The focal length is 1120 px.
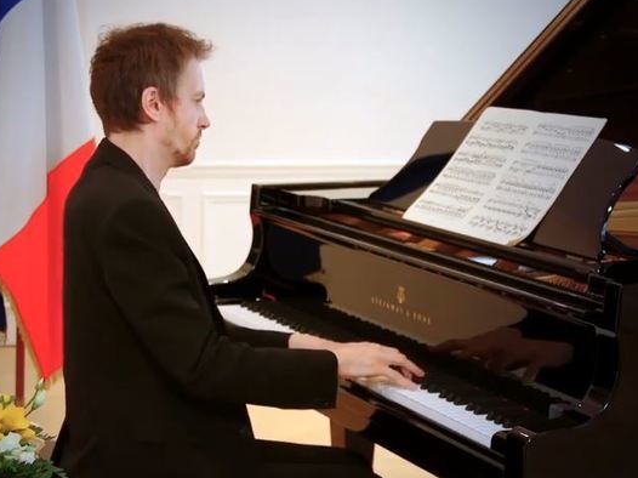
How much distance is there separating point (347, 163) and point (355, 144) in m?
0.11

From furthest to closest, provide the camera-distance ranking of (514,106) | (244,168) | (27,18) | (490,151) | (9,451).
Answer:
(244,168)
(27,18)
(514,106)
(490,151)
(9,451)

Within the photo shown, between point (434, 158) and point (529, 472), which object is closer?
point (529, 472)

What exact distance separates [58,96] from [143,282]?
2.24 m

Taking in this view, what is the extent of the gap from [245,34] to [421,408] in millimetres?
3824

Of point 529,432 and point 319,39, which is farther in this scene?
point 319,39

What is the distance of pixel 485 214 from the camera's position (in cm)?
256

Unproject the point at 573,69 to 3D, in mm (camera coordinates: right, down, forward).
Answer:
(743, -495, 3256)

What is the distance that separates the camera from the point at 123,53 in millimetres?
2087

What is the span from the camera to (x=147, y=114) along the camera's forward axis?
208 cm

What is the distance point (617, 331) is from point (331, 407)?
1.79 ft

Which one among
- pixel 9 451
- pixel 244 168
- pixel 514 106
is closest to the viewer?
pixel 9 451

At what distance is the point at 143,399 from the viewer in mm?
2026

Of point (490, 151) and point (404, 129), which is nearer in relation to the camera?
point (490, 151)

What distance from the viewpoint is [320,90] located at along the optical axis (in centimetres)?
589

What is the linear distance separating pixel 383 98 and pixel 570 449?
13.8ft

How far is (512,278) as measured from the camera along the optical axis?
2.24 meters

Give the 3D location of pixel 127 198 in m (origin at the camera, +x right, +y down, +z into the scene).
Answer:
(-0.34, -0.07, 1.97)

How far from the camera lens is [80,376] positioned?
2056 mm

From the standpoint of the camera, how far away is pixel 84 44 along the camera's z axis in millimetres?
5509

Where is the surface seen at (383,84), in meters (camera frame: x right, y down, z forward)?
(0.35, -0.83, 5.98)

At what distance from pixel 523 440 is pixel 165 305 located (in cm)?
66

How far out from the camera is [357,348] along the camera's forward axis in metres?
2.12
